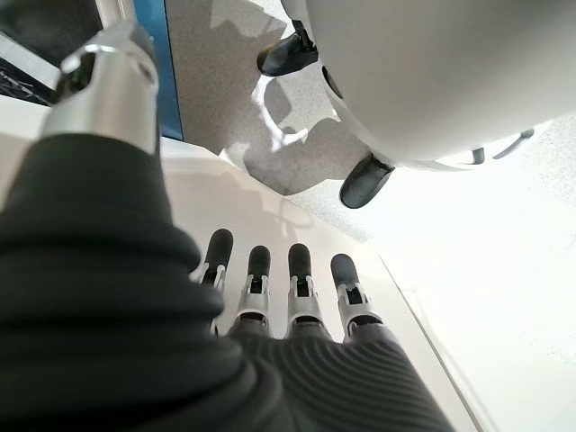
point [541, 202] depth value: 57.2 centimetres
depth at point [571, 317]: 58.3 centimetres
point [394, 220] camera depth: 62.8 centimetres
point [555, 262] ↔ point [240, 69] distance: 76.6 centimetres
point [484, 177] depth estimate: 58.6 centimetres
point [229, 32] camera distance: 62.6 centimetres
